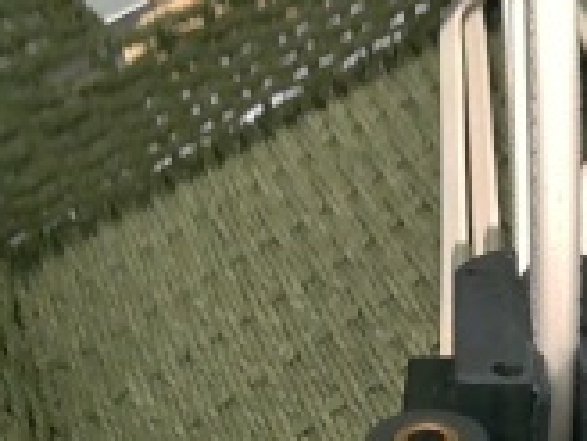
(1) Please report the distance between the lens and the point at (502, 417). A rough figure will do.
Solution: 0.08 m.
(2) From where this photo was taken, how far away is the point at (130, 84)? A rough figure will do.
Solution: 0.31 m.
(3) Estimate how far from the lens the point at (91, 428) is. A rough figure will do.
Solution: 0.29 m.
(4) Say how far the point at (130, 84) is from the point at (502, 417). A rough figure will do.
Solution: 0.26 m.
(5) Estimate how far from the lens the point at (230, 173) is. A rough figure will do.
Solution: 0.34 m.
